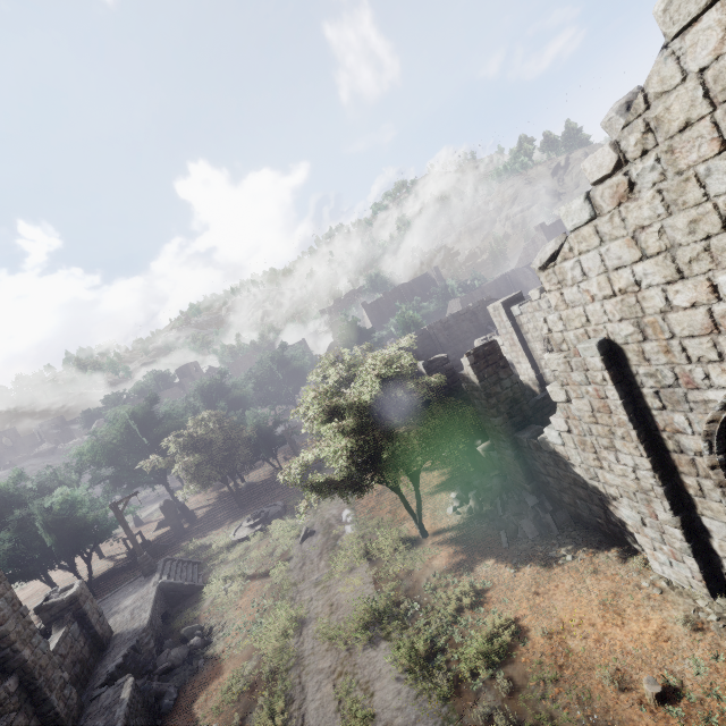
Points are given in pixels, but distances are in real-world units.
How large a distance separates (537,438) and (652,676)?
20.9 feet

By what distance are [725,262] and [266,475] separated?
40394mm

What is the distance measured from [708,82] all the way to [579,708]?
1018 cm

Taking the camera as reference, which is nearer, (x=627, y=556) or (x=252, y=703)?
(x=627, y=556)

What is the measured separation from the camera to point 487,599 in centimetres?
1034

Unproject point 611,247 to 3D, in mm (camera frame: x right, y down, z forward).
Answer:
(4279, -1979, 6238)

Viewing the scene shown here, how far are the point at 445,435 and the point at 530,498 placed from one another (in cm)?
357

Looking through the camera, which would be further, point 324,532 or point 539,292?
point 324,532

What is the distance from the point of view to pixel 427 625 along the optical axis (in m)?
10.4

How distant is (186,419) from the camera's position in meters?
42.0

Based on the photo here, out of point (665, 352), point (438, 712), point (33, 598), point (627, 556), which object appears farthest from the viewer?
point (33, 598)

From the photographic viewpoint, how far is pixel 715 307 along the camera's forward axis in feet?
17.4

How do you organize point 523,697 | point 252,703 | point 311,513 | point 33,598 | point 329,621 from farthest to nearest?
point 33,598 > point 311,513 > point 329,621 > point 252,703 > point 523,697

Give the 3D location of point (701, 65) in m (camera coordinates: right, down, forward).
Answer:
(3.92, -3.45, 4.21)

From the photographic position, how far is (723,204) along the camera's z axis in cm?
465

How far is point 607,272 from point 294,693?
13.4 metres

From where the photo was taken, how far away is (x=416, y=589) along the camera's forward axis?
12.1m

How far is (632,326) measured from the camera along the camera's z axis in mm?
6613

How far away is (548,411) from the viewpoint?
1684 centimetres

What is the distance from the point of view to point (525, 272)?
5531 centimetres

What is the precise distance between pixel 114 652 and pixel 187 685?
13.1 ft

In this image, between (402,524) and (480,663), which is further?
(402,524)

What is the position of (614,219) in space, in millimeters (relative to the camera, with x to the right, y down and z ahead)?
(4131, -2360, 5969)
